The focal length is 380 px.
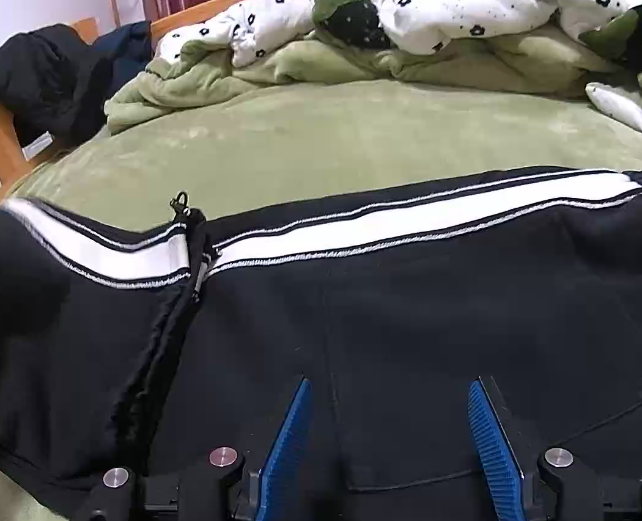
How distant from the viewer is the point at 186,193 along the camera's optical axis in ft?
1.425

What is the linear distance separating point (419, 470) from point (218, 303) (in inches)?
6.64

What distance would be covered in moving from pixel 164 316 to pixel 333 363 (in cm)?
12.5

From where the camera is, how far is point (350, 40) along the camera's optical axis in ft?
2.144

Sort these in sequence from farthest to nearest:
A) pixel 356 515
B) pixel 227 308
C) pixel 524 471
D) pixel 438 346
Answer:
pixel 227 308 → pixel 438 346 → pixel 356 515 → pixel 524 471

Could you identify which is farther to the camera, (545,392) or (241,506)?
(545,392)

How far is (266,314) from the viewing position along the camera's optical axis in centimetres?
23.3

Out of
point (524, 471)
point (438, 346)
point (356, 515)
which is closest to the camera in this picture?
point (524, 471)

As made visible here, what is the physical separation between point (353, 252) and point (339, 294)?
0.124 ft

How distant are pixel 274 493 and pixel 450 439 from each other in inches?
4.25

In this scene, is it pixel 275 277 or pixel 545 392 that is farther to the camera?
pixel 275 277

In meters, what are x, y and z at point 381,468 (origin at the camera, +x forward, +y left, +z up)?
(0.145, -0.023, -0.091)

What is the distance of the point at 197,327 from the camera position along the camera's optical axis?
0.243m

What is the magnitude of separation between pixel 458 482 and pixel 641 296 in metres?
0.152

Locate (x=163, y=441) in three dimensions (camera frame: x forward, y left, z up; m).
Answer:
(0.184, 0.094, -0.099)

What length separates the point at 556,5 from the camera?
0.426m

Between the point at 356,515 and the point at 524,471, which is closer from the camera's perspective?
the point at 524,471

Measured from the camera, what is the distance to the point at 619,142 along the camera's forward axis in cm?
37.3

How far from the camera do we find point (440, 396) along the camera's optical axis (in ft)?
0.545

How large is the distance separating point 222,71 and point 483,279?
2.563 feet

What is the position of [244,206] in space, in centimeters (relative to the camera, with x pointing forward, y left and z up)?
(37.7, 7.8, 5.5)

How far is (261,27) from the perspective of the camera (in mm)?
673

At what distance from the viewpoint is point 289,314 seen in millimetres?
229
